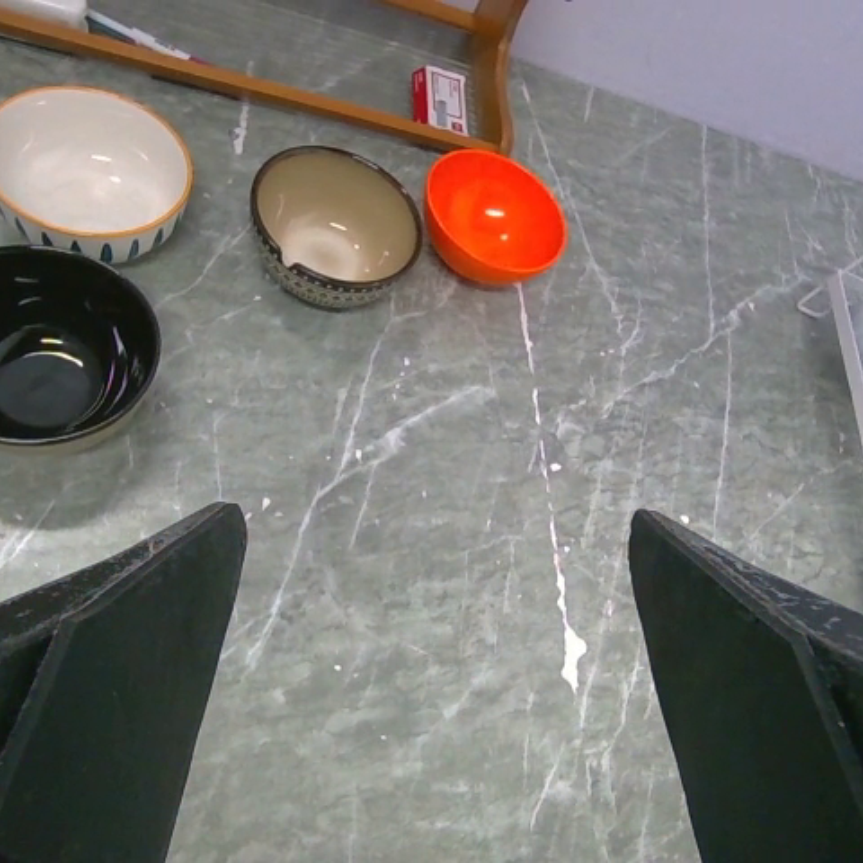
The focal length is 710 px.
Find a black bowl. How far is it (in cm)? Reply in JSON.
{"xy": [29, 346], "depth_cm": 37.6}
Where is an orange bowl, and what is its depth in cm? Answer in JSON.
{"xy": [497, 223], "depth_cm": 54.7}
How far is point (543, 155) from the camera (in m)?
0.649
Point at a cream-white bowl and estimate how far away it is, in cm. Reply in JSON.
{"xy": [88, 171], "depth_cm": 43.6}
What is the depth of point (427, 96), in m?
0.584
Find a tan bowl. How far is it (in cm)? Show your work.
Location: (337, 220)
Opposite edges: (312, 146), (363, 305)
Size in pixels = sqrt((363 - 312)**2 + (305 - 146)**2) = 167 px
Physical size ~ 11.3 cm
Depth = focal length * physical size / size in pixels = 710 * 11.3 / 167 = 48.0 cm
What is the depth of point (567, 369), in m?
0.545
